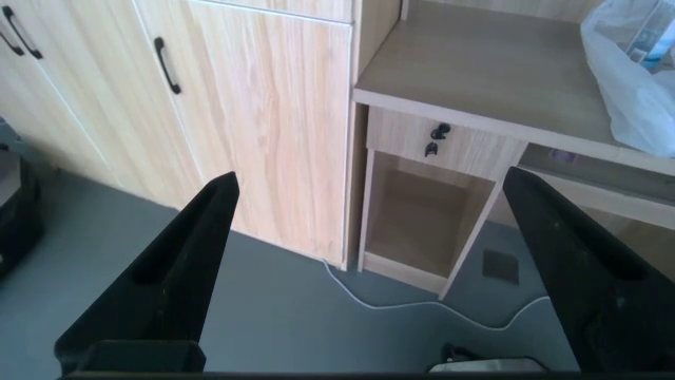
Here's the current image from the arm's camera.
Estimate the camera's range to the point at (492, 241). Answer in cm. Roughly is fine. Answer in a sentence.

The point at (492, 241) sits 111 cm from the camera.

Estimate the camera's range to the point at (513, 74). Answer in cm. Roughly is fine. Answer in a sentence.

The point at (513, 74) sits 63 cm from the camera.

Estimate the camera's range to the point at (254, 172). Answer in cm. Roughly is fine. Answer in a sentence.

The point at (254, 172) sits 83 cm from the camera.

Estimate the camera's range to the point at (608, 261). Answer in cm. Roughly is fine. Answer in a sentence.

The point at (608, 261) sits 9 cm from the camera.

Estimate the camera's range to the point at (39, 329). Answer in cm. Roughly is fine. Answer in a sentence.

The point at (39, 329) sits 93 cm from the camera.

Estimate the camera's range to the point at (346, 77). Answer in cm. Roughly is fine. Answer in a sentence.

The point at (346, 77) sits 58 cm from the camera.

Estimate the real-world distance between the point at (39, 329) and the point at (589, 274). Answer in cm. Roughly is fine. Answer in a sentence.

The distance from the point at (39, 329) to the point at (589, 274) is 124 cm.

